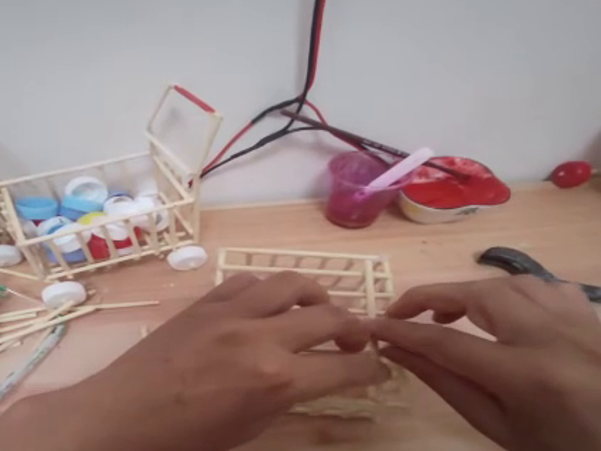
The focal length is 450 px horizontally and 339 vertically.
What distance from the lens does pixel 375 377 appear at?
0.668 ft

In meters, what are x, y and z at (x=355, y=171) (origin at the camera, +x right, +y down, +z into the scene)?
(0.045, -0.062, 0.438)

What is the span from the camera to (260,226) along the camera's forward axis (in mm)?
431

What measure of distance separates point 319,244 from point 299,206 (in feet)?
0.19

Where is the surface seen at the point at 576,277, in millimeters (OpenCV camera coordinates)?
(217, 60, 424)

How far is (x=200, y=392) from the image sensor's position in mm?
148

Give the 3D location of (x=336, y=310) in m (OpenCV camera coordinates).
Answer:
(0.014, 0.048, 0.193)

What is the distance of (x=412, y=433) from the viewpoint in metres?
0.28

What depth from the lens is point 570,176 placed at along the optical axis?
1.701 ft

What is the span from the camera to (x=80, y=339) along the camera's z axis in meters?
0.30

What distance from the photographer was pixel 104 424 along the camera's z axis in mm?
143

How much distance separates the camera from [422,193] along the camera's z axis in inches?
18.63

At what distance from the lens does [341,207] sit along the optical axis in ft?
1.42
